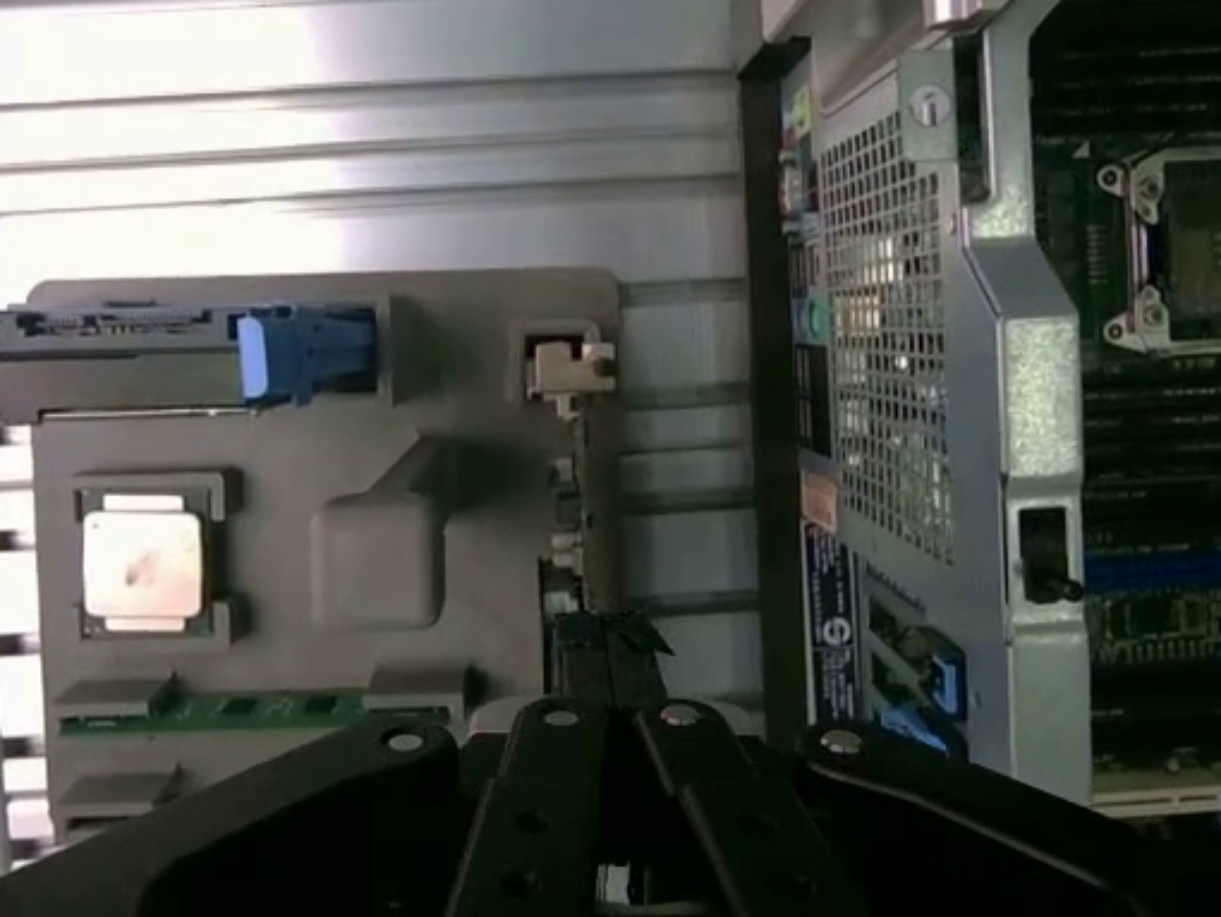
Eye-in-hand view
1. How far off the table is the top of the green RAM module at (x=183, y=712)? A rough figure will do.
3 centimeters
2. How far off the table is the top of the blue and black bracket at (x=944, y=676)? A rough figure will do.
15 centimeters
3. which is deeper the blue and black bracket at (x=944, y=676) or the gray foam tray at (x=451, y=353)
the gray foam tray
